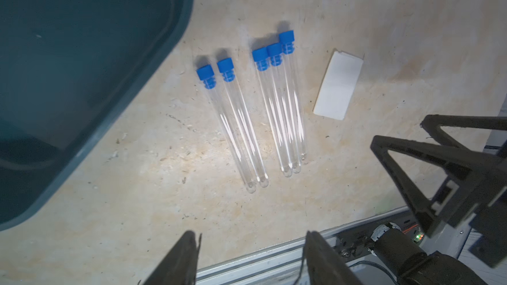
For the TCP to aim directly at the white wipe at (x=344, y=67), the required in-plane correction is 124 mm right and 41 mm up.
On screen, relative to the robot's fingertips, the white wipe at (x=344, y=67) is higher.
